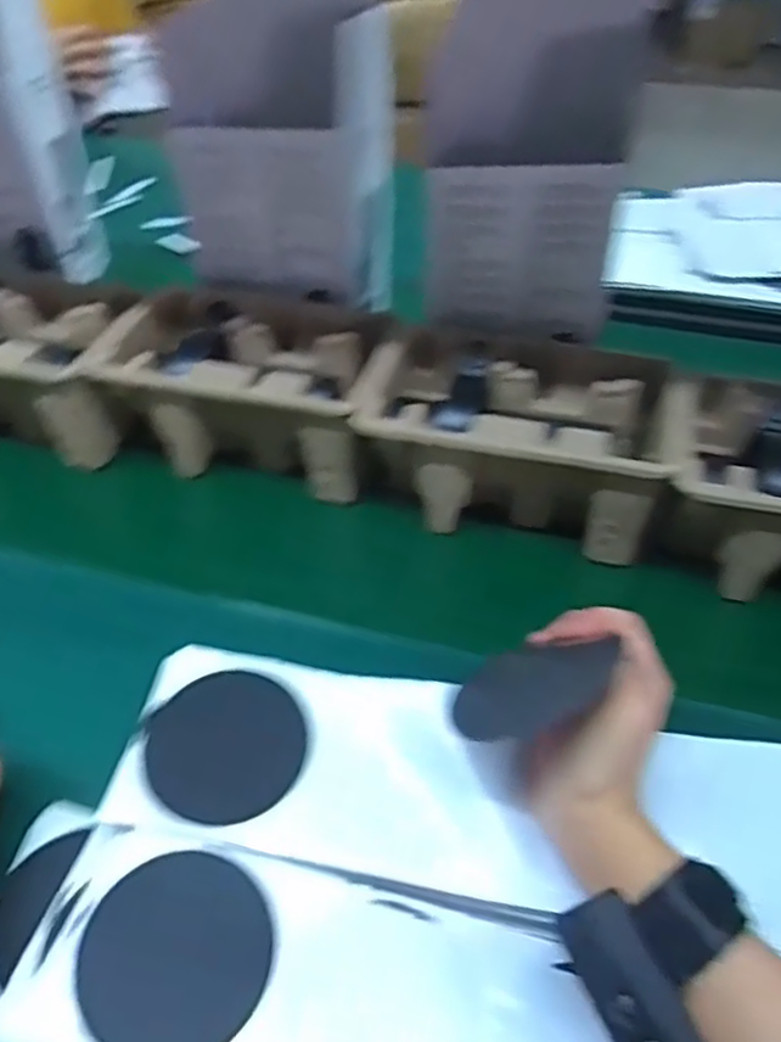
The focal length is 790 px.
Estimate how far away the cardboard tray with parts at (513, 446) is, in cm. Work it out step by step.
Opposite edges: (350, 417), (676, 469)
Actual size ≈ 26.2 cm
Apparent size = √((676 - 350)² + (469 - 417)²) = 330 px
Depth = focal length × actual size / apparent size = 790 × 26.2 / 330 = 62.7 cm
